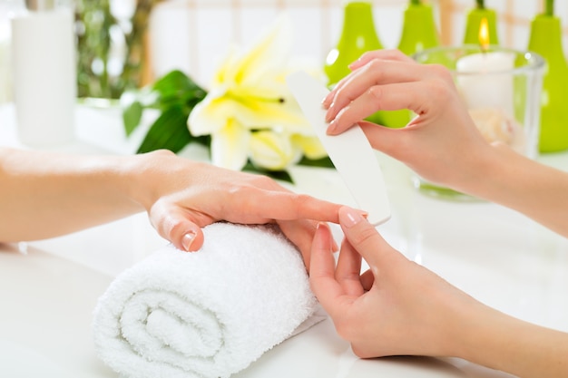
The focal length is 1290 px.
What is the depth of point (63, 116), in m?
1.42
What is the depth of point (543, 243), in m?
1.14
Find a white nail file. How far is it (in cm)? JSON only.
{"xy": [345, 150], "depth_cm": 104.1}
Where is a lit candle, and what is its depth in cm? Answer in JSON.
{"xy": [487, 82], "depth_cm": 123.1}
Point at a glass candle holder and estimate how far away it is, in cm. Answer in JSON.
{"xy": [493, 97], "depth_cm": 123.7}
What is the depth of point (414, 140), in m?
1.11
